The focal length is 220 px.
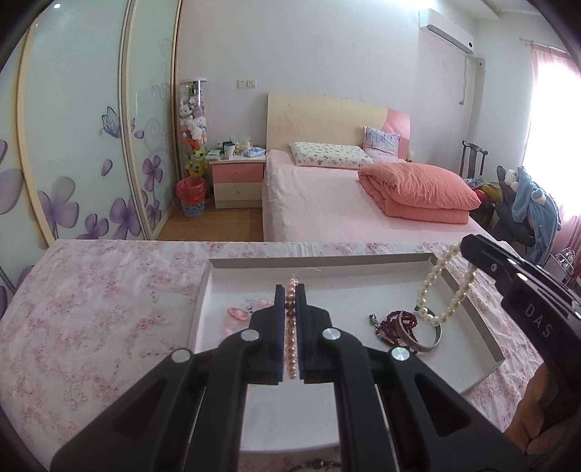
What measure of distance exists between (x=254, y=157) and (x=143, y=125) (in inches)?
36.80

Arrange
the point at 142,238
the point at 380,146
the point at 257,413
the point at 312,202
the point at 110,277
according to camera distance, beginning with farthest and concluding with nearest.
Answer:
1. the point at 380,146
2. the point at 142,238
3. the point at 312,202
4. the point at 110,277
5. the point at 257,413

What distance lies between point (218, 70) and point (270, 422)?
2.201 meters

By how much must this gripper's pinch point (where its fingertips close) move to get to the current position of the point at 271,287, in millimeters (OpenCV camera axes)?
(-22, 25, 129)

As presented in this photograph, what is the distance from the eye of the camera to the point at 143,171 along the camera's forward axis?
1.263 metres

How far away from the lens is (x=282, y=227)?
3.135 feet

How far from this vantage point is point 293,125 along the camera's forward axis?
5.959 ft

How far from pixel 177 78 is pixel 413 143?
2532mm

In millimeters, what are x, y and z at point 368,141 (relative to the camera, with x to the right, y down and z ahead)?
(734, -898, 1868)

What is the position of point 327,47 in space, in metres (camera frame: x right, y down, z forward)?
(0.346, -1.722, 1.465)

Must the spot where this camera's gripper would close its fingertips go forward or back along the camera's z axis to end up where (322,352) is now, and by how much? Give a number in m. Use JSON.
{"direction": "back", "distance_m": 0.057}

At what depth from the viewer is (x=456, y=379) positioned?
153 millimetres

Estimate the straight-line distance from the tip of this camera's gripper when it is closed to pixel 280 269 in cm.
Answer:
13.8

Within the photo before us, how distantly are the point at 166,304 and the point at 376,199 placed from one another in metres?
1.219

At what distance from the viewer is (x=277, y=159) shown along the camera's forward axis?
170.6cm

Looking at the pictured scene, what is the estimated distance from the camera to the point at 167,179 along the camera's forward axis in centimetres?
170.1

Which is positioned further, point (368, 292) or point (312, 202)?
point (312, 202)

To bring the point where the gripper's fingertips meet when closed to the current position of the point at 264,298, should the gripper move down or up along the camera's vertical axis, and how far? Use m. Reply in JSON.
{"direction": "down", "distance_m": 0.036}

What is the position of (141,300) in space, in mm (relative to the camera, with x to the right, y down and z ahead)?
(-184, 78, 224)

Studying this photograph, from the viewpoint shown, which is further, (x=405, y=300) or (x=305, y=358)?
(x=405, y=300)

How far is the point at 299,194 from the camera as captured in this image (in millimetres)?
1208

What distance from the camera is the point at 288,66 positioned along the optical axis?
1558 mm

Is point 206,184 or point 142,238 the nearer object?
point 142,238

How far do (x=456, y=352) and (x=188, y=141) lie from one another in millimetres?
2057

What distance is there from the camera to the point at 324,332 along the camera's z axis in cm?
7.9

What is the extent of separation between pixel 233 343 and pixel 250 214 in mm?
1813

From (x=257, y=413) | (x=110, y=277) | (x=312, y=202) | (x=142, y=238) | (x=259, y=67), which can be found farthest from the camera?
(x=259, y=67)
